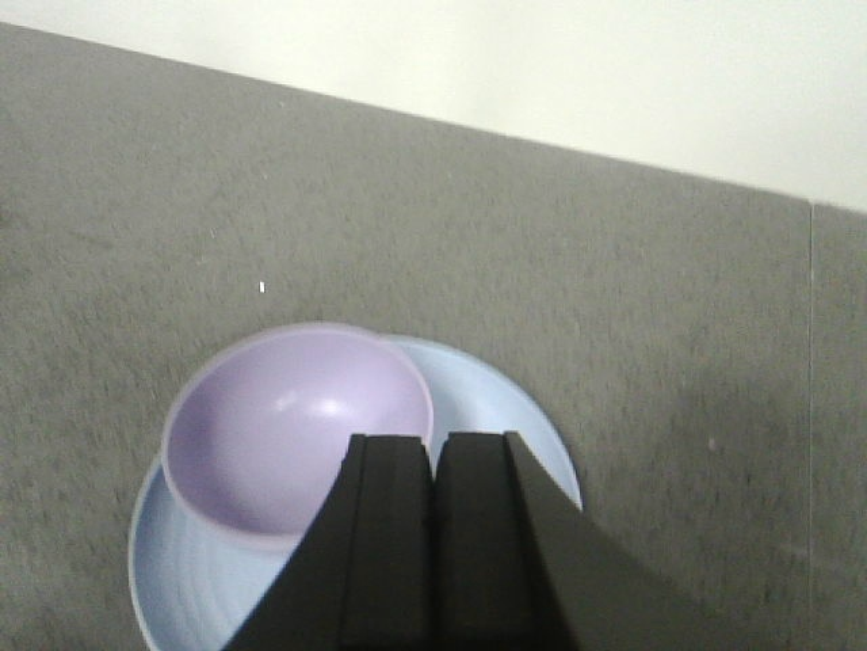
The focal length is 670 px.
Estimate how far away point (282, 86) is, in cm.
71.2
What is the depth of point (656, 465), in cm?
39.3
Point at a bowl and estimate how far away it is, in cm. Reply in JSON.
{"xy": [260, 426], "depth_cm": 38.2}
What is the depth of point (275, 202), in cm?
56.9
